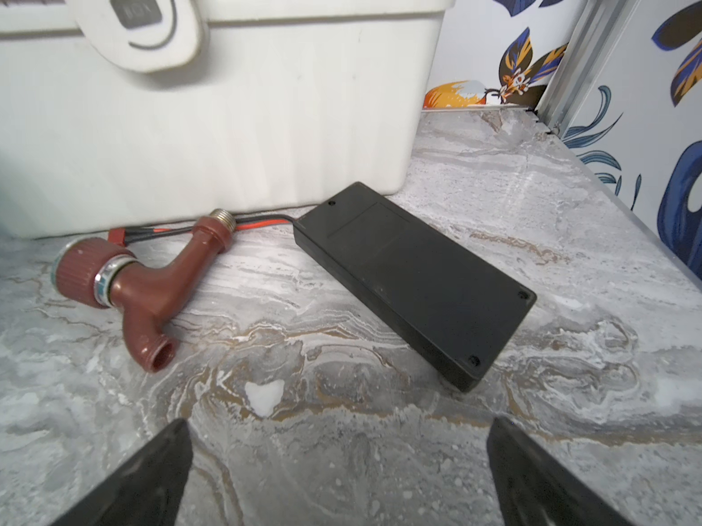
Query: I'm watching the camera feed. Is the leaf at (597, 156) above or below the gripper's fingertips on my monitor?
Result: above
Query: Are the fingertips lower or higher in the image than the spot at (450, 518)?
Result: higher
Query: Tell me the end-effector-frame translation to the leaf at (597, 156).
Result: right 30.0 centimetres; up 3.5 centimetres; forward 31.4 centimetres
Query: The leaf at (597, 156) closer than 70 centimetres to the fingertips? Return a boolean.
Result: true
